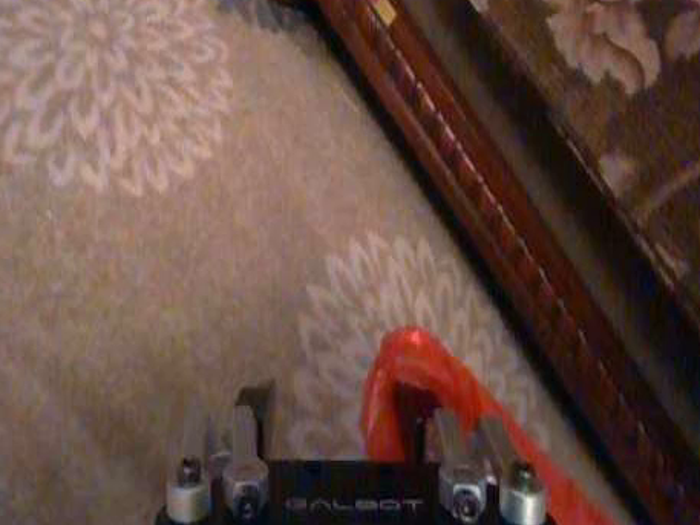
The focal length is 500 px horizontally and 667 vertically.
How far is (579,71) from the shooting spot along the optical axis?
1.583 ft

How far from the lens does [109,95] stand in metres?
0.52

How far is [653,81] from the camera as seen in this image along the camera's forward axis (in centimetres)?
46.2

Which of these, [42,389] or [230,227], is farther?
[230,227]

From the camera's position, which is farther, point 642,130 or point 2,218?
point 642,130

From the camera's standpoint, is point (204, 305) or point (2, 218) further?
point (204, 305)

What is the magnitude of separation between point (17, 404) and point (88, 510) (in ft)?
0.28

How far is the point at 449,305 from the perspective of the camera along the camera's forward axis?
0.75m

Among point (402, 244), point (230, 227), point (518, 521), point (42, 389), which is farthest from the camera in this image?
point (402, 244)

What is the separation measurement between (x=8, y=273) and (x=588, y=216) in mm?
614

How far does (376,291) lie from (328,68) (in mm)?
286

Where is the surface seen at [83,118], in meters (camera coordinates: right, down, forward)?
(-0.276, -0.112, 0.492)

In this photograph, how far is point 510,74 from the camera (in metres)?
0.59

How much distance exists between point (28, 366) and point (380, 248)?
44.4cm

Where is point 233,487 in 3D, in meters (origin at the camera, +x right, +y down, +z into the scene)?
(-0.030, 0.043, 0.128)

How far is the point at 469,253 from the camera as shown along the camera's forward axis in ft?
2.69

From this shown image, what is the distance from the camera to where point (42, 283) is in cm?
41.9

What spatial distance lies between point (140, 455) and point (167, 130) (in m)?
0.27

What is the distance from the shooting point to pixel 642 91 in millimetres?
468

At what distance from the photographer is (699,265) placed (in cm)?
49.8

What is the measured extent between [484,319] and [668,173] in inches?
13.59

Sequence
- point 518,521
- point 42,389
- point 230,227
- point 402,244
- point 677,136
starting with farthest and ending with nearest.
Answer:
point 402,244, point 230,227, point 677,136, point 42,389, point 518,521

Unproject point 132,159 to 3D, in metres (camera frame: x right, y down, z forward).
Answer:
(-0.233, -0.082, 0.513)
